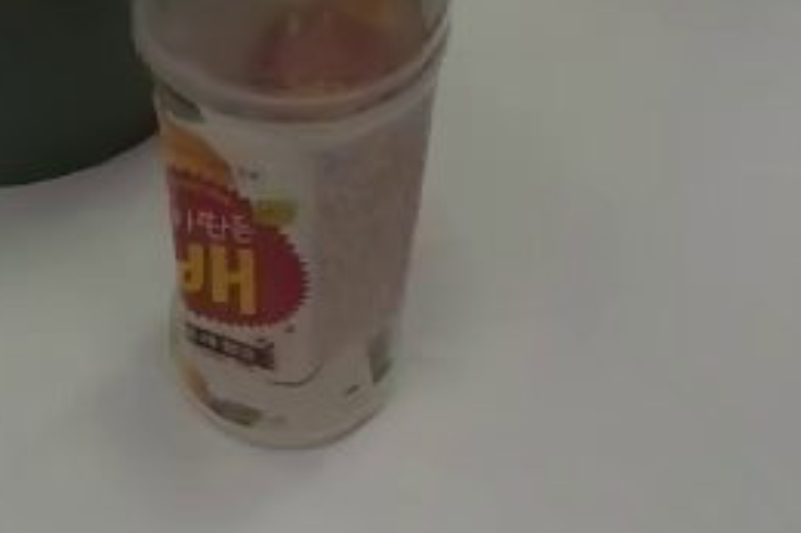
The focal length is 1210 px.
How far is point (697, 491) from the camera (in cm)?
36.0
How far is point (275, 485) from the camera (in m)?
0.36
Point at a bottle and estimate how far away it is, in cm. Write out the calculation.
Location: (288, 66)
Endpoints: (135, 21), (436, 70)
Span in the image = sqrt((436 - 135)^2 + (70 - 21)^2) = 305 px
Actual span ≈ 6.2 cm
Depth = focal length * actual span / span in the image = 1210 * 6.2 / 305 = 24.6 cm
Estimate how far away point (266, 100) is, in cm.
23.9
